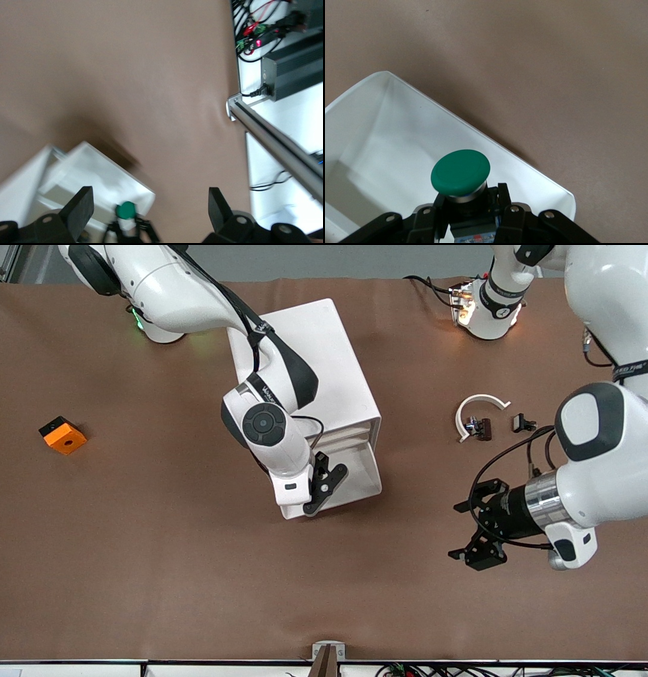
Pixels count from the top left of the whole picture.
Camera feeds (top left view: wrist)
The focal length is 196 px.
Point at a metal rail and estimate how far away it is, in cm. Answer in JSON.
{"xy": [272, 146], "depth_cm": 37.2}
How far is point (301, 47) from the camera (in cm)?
47.0
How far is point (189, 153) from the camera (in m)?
0.63
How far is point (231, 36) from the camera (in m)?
0.46
